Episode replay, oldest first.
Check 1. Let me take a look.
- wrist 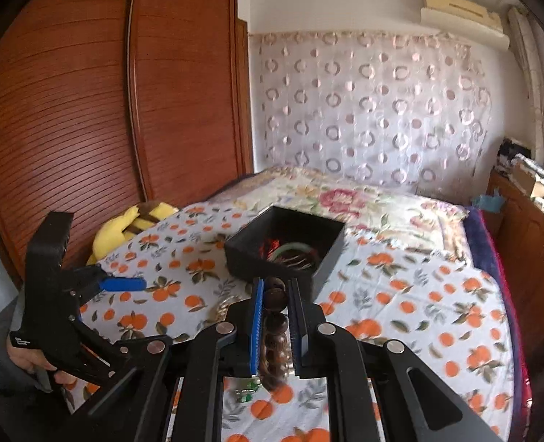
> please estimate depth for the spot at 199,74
about 96 cm
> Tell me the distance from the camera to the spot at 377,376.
about 6 cm
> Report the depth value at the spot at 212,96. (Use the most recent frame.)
about 110 cm
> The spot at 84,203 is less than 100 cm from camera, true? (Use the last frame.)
yes
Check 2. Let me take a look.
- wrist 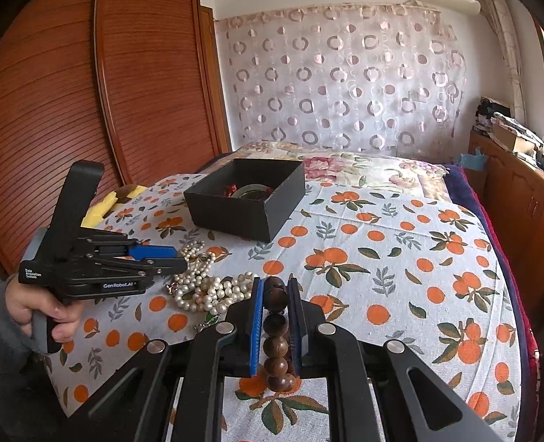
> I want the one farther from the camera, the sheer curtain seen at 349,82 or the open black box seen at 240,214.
the sheer curtain
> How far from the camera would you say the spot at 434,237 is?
about 23 cm
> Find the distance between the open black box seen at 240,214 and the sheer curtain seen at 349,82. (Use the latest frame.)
about 198 cm
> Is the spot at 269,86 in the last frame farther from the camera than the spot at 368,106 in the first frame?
yes
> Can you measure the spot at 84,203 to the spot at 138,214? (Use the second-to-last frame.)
about 33 cm
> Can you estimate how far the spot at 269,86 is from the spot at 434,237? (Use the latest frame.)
about 218 cm
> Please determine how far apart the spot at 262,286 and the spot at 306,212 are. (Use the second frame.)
about 21 cm
